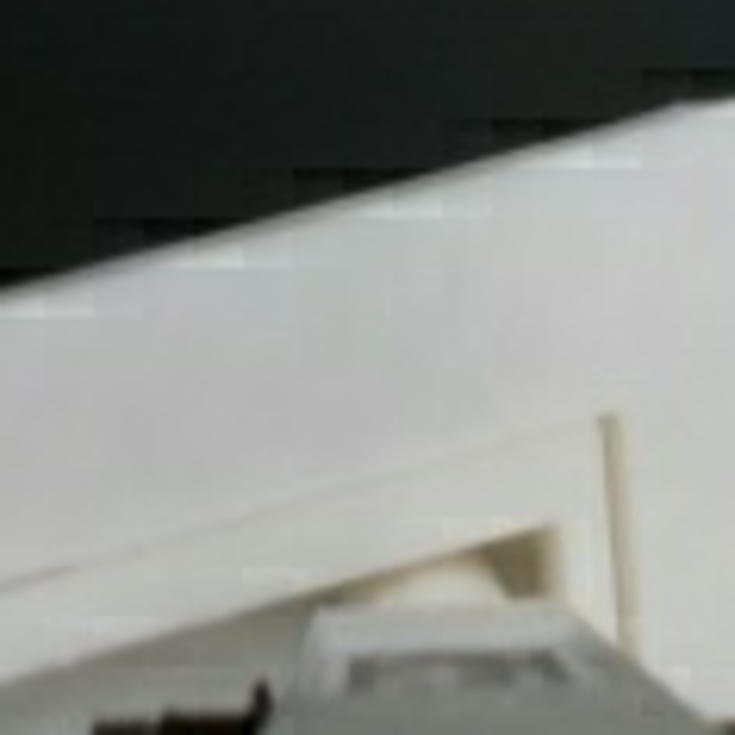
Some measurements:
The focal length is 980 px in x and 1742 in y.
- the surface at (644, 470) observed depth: 13.0 cm
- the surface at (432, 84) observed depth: 15.3 cm
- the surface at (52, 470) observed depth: 12.9 cm
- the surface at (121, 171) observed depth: 15.4 cm
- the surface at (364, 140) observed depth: 15.4 cm
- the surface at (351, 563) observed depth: 13.0 cm
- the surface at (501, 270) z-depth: 12.8 cm
